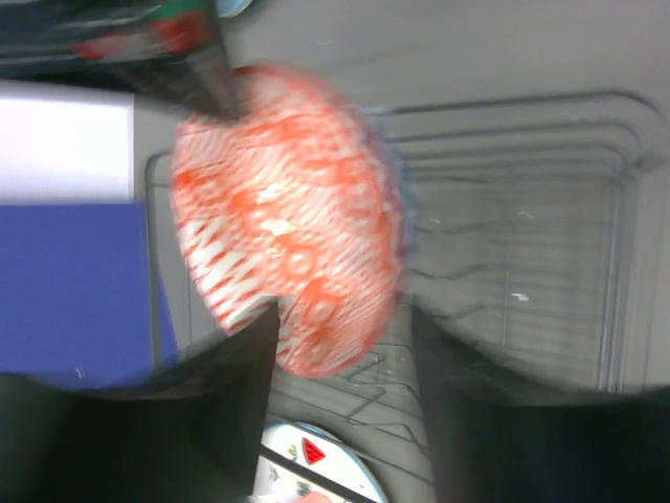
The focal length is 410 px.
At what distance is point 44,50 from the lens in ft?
0.28

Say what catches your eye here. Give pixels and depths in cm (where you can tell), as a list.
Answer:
- rack wires (523, 240)
- bowl (287, 209): 17.0 cm

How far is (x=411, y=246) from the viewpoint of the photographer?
0.36 metres

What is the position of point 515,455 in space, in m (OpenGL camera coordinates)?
(0.024, -0.028, -0.056)

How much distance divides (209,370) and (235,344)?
0.02 metres

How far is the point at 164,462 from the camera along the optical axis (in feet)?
0.19

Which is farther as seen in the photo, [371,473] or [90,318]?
[90,318]

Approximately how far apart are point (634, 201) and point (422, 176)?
151mm

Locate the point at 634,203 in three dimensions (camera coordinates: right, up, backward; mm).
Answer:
(189, 31, -259)

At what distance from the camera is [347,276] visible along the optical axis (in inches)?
6.23

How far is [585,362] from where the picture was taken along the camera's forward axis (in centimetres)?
28.5

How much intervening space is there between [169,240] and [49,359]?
0.20 metres

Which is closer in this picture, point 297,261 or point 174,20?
point 174,20

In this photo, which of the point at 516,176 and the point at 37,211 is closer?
the point at 516,176

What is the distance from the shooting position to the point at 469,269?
0.33m

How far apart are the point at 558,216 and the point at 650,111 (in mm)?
81

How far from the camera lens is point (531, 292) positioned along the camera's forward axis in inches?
11.89

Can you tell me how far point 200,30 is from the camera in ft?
0.30
